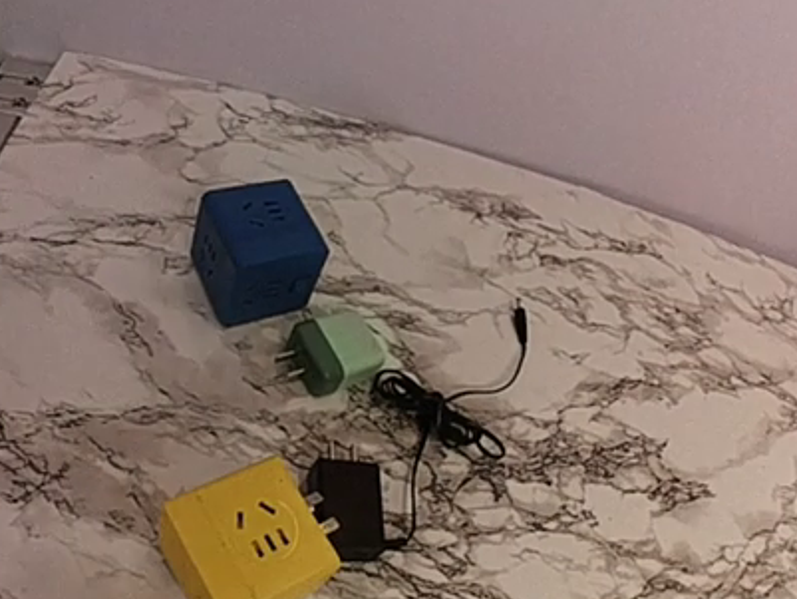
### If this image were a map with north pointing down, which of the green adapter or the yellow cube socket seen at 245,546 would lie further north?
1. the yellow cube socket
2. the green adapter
1

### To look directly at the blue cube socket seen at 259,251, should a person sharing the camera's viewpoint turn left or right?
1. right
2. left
2

